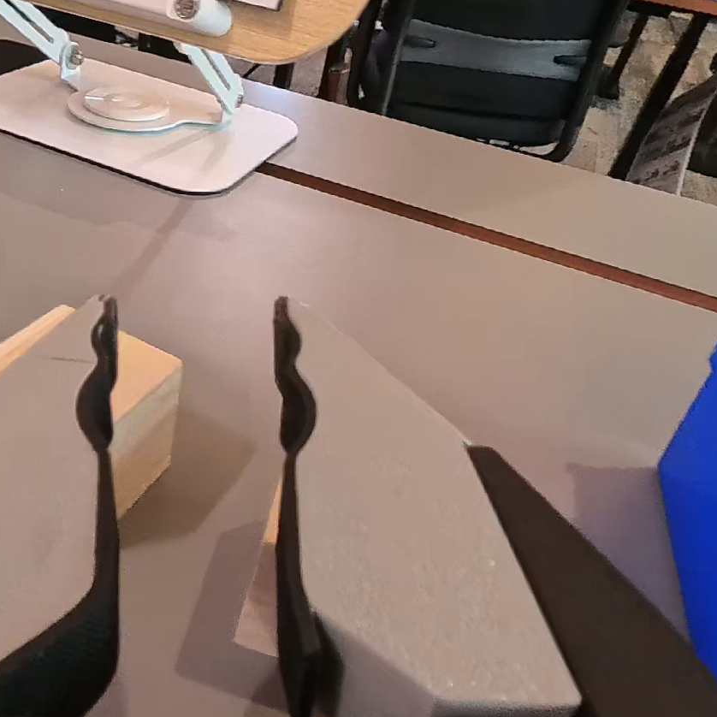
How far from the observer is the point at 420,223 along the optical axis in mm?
453

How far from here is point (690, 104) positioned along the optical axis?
2.173 m

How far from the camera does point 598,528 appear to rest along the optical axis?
280 mm

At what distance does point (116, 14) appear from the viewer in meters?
0.343

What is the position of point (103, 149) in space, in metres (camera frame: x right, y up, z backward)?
(-0.168, 0.137, -0.427)

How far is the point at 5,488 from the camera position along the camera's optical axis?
7.8 cm

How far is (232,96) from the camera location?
19.01 inches

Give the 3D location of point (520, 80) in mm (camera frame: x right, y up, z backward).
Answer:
(331, 615, -1668)

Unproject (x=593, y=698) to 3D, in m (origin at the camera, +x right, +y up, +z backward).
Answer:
(0.020, -0.031, -0.070)

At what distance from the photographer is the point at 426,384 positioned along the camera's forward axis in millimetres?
322

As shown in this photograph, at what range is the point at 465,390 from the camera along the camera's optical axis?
32.6 centimetres

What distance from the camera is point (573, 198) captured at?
0.541m
